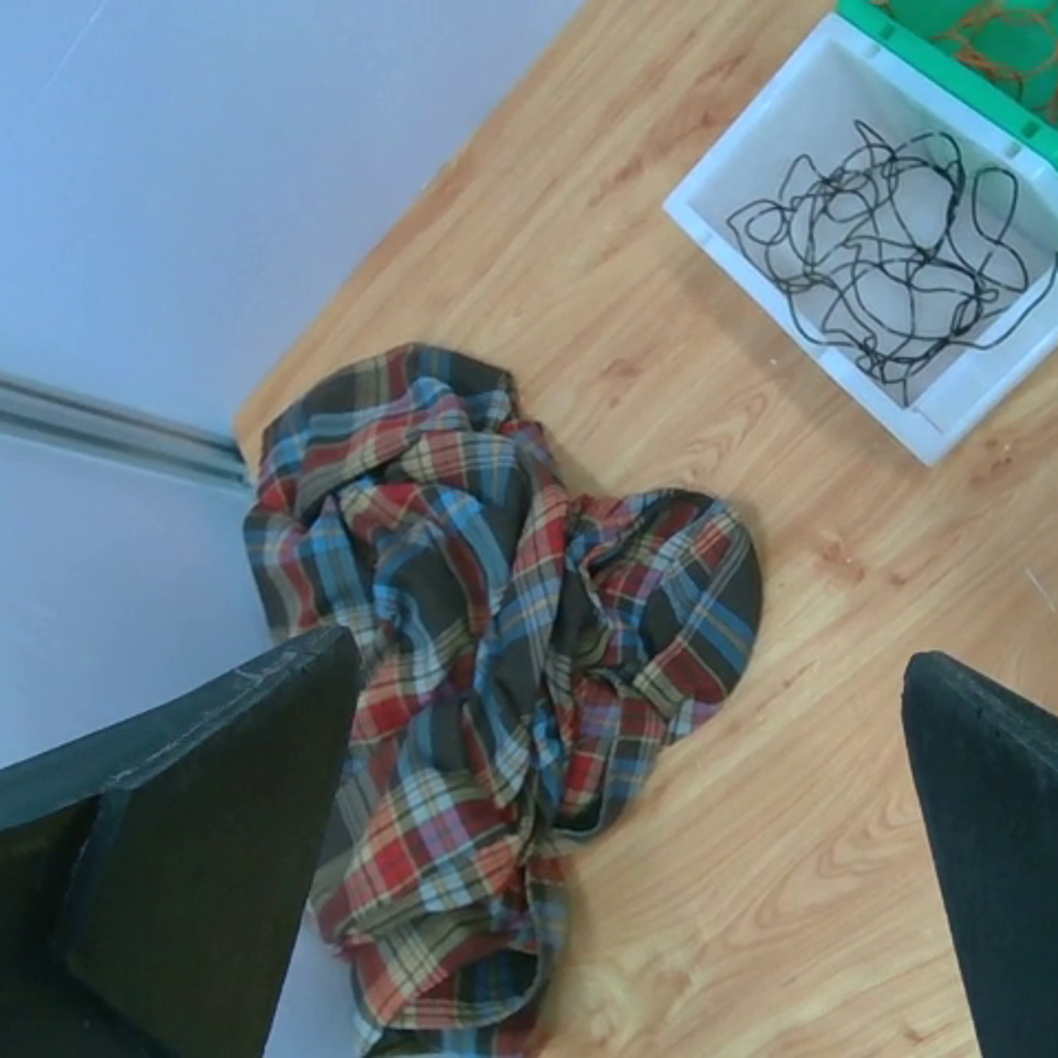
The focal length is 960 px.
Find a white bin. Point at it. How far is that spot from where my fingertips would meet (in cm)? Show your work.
Where the fingertips would meet: at (627, 657), depth ≈ 14.9 cm
White bin: at (845, 82), depth ≈ 46.1 cm
Ahead = object depth − fingertip depth = 46.1 − 14.9 = 31.2 cm
Right of the fingertips ≈ 10.5 cm
Down from the fingertips ≈ -24.1 cm
Straight-line distance = √(ahead² + right² + down²) = √(31.2² + 10.5² + (-24.1)²) = 40.8 cm
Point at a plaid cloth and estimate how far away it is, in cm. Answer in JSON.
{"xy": [547, 607], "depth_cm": 49.0}
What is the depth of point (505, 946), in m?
0.487
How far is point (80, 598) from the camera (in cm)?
58.9
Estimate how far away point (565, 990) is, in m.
0.522
